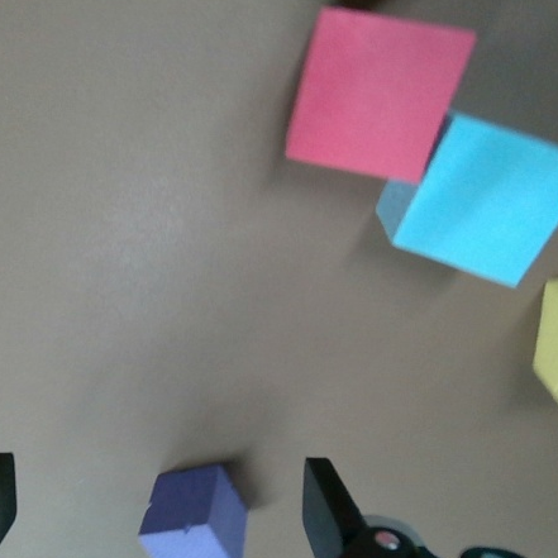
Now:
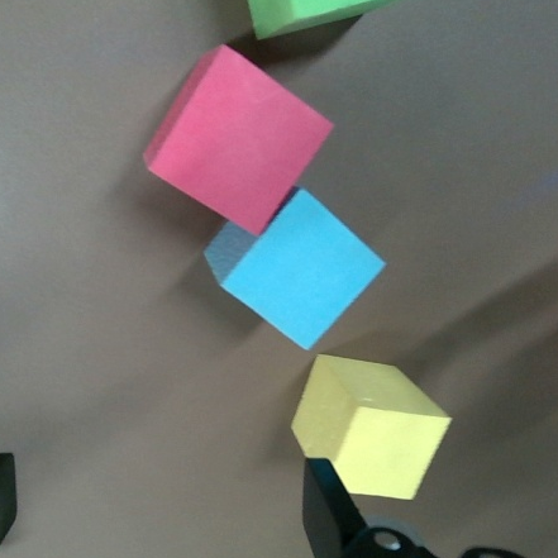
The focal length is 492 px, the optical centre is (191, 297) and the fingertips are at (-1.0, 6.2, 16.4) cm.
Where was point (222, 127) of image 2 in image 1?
[344, 89]
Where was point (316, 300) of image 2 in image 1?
[512, 229]
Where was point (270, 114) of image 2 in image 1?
[393, 54]
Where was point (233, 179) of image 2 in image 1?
[373, 134]
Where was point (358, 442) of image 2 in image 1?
out of view
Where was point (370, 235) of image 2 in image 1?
out of view
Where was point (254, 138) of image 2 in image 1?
[383, 86]
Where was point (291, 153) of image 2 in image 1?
[432, 85]
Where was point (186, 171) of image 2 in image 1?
[322, 145]
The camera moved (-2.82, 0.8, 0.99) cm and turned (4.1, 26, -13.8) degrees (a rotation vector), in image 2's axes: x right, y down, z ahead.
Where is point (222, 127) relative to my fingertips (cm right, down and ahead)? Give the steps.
Match in image 1: (344, 89)
Lens distortion: small
Without the rotation = (344, 89) rotated by (-4.1, -26, 13.8) degrees = (154, 152)
Disparity in x = 154 - 222 = -68 px
Pixels from centre = 154 - 191 = -37 px
Depth = (focal length * move right - pixels from centre * move ahead) / disparity = (492 * (-2.82) - (-37) * 0.99) / (-68) = (-1387.44 - (-36.63)) / (-68) = -1350.81 / (-68) = 19.9 cm
Right of the camera = (x - centre x) * depth / focal length = (222 - 191) * 19.9 / 492 = 1.3 cm
Down from the camera = (y - centre y) * depth / focal length = (127 - 297) * 19.9 / 492 = -6.9 cm
From the fingertips = (right, down, depth) - fingertips = (1.3, -6.9, 19.9) - (-1.0, 6.2, 16.4) = (2.3, -13.1, 3.5) cm
If I closed now, would that point be between the fingertips? no
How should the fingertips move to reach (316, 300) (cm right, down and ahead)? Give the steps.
Match in image 1: (512, 229)
Lens distortion: small
Without the rotation = (512, 229) rotated by (-4.1, -26, 13.8) degrees = (255, 314)
Disparity in x = 255 - 316 = -61 px
Pixels from centre = 255 - 191 = 64 px
Depth = (focal length * move right - pixels from centre * move ahead) / disparity = (492 * (-2.82) - 64 * 0.99) / (-61) = (-1387.44 - 63.36) / (-61) = -1450.8 / (-61) = 23.8 cm
Right of the camera = (x - centre x) * depth / focal length = (316 - 191) * 23.8 / 492 = 6.0 cm
Down from the camera = (y - centre y) * depth / focal length = (300 - 297) * 23.8 / 492 = 0.1 cm
From the fingertips = (right, down, depth) - fingertips = (6.0, 0.1, 23.8) - (-1.0, 6.2, 16.4) = (7.0, -6.1, 7.4) cm
If I closed now, would that point be between the fingertips? no
